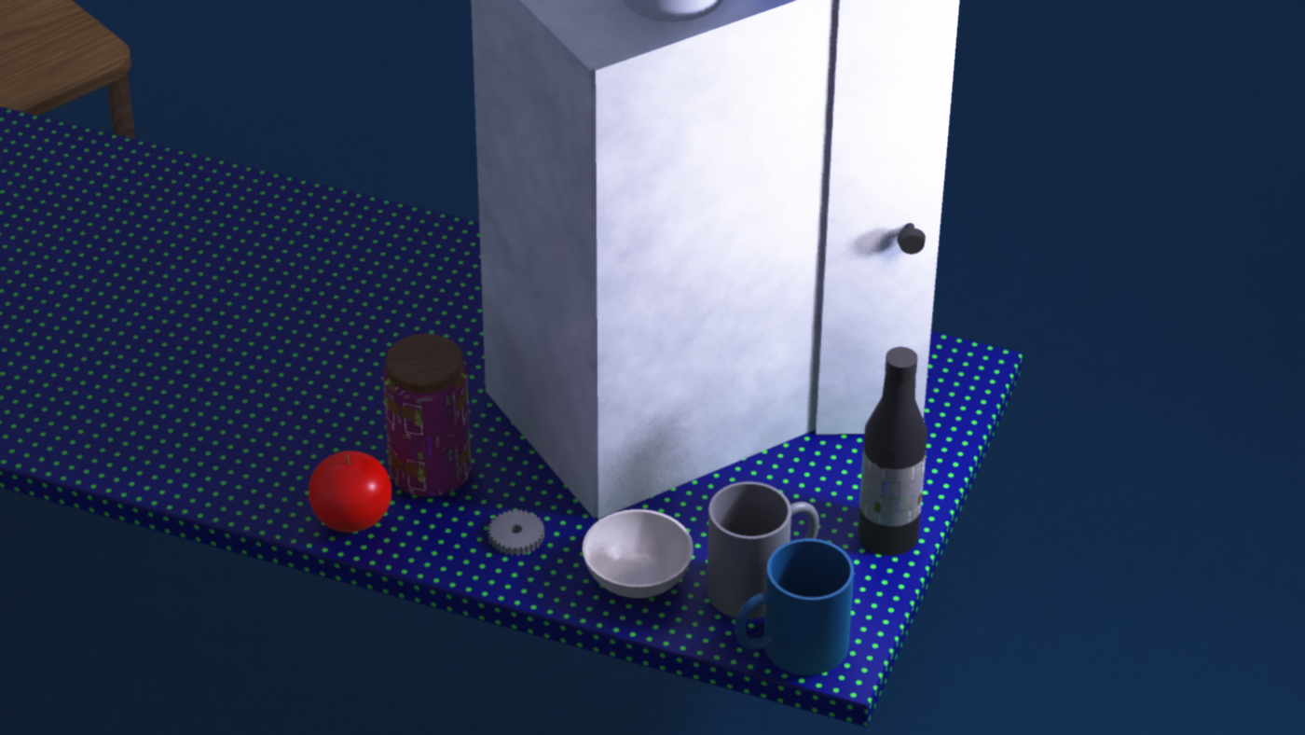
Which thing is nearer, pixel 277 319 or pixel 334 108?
pixel 277 319

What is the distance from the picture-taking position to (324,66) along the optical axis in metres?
4.847

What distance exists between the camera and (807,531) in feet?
9.984

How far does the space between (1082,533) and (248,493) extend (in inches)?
52.73

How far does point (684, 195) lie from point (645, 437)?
287mm

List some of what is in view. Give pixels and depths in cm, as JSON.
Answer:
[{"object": "mug", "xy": [803, 607], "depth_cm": 290.9}, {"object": "bottle", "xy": [893, 462], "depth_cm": 300.7}]

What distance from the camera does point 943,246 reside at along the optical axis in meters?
4.525

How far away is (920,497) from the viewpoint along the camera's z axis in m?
3.061

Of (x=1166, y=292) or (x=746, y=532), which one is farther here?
(x=1166, y=292)

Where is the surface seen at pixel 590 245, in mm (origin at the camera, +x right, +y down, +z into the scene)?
(-57, -112, 2902)

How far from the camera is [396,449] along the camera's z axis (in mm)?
3115

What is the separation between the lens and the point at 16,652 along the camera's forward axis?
3.908 metres

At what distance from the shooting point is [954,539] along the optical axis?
407.0 cm

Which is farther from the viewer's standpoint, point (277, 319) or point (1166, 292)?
point (1166, 292)

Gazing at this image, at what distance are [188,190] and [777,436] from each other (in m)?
0.766

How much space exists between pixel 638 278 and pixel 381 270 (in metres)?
0.540

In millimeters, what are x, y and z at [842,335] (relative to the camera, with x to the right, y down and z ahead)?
(188, -32, 3131)

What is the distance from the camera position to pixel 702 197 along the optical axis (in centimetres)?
293.6
